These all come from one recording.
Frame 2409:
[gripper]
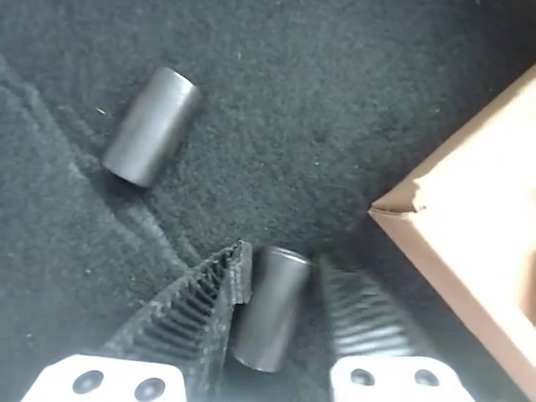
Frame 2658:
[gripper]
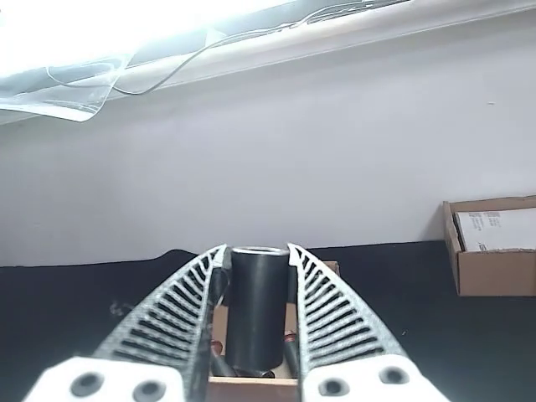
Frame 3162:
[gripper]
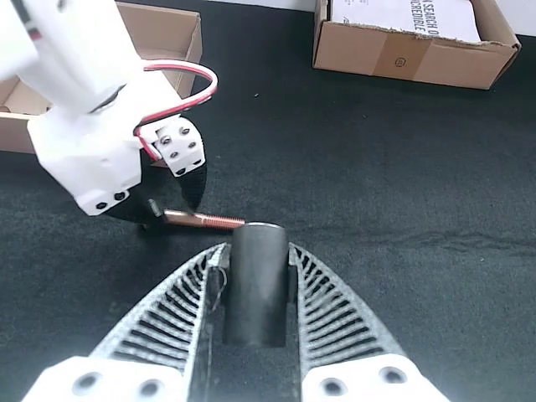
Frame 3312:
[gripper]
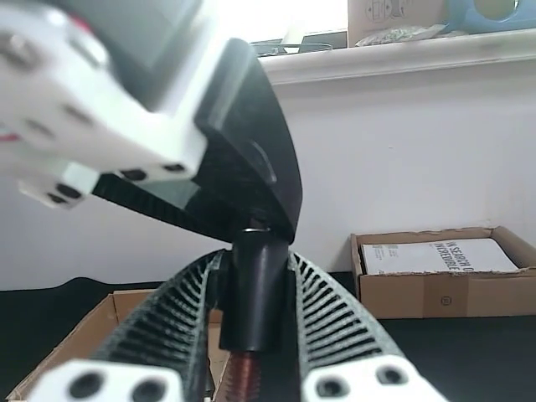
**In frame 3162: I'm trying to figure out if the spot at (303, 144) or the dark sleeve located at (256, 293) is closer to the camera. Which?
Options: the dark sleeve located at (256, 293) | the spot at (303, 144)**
the dark sleeve located at (256, 293)

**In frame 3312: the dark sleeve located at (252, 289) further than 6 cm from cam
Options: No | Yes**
Yes

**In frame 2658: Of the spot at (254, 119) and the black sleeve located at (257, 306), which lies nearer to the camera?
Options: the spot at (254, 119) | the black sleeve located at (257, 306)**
the black sleeve located at (257, 306)

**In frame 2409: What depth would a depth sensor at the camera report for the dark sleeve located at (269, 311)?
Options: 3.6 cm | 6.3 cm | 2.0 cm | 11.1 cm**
11.1 cm

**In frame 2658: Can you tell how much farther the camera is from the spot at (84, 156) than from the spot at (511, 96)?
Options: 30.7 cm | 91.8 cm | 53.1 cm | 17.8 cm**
17.8 cm

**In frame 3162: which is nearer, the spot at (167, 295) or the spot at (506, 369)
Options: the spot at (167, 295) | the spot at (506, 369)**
the spot at (167, 295)

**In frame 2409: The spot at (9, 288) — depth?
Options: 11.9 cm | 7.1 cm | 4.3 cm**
11.9 cm

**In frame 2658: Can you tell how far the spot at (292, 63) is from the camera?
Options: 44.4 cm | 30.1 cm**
44.4 cm

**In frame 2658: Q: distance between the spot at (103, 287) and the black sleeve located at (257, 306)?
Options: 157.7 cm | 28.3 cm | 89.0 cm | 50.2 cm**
50.2 cm

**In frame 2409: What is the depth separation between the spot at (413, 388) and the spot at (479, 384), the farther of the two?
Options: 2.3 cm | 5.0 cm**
5.0 cm

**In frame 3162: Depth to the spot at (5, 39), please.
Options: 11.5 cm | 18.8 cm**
11.5 cm

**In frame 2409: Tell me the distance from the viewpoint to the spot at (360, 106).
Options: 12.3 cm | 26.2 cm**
12.3 cm

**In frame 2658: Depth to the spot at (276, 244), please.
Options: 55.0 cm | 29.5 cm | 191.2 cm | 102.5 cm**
55.0 cm

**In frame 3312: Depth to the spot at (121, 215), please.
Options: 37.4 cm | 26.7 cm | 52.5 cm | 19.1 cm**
52.5 cm

